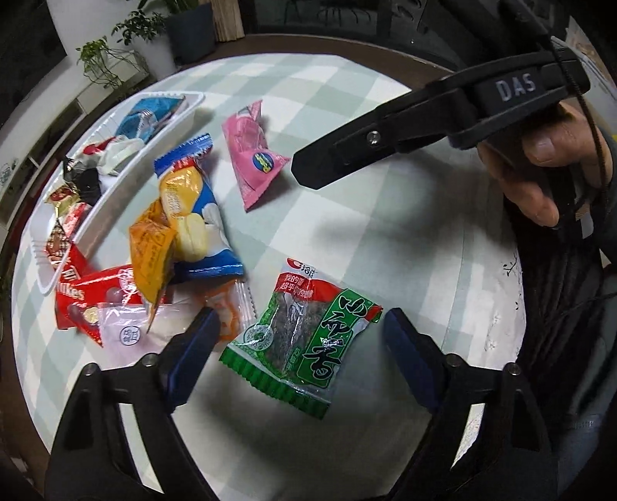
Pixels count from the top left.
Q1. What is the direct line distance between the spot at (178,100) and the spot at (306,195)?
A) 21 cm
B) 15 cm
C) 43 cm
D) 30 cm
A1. A

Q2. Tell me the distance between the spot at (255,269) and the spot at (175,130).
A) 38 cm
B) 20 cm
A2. B

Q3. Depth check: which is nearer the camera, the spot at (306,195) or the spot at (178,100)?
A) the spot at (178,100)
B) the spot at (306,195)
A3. B

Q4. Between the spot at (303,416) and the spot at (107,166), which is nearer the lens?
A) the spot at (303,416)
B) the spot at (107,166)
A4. A

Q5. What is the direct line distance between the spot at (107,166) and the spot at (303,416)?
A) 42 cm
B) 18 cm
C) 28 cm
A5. C

